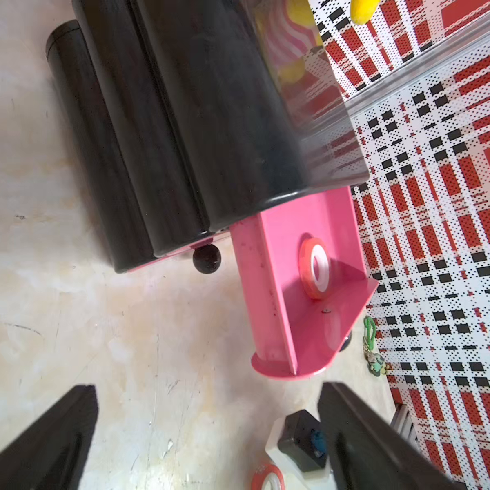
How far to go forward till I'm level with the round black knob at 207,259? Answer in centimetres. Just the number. 18.3
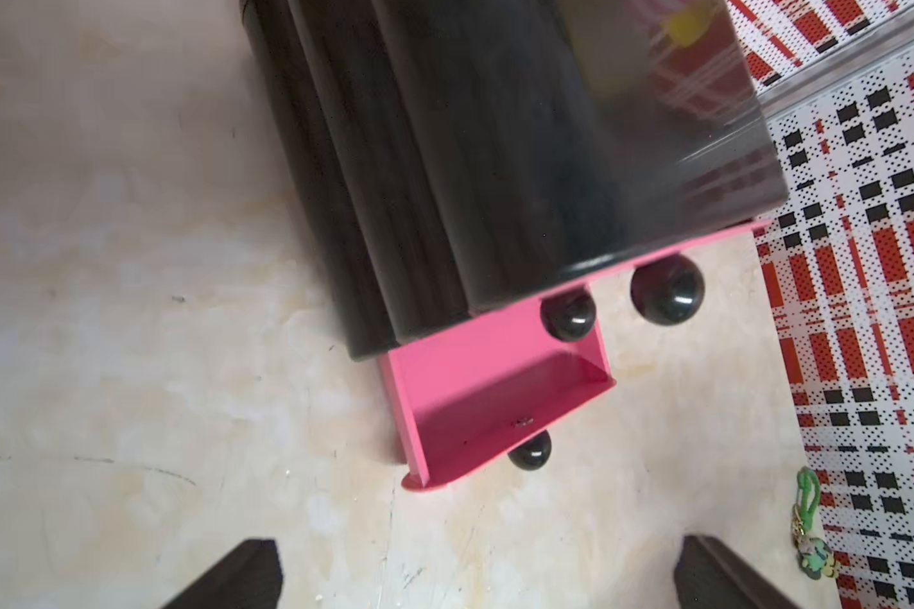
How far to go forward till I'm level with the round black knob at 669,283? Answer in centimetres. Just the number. 10.5
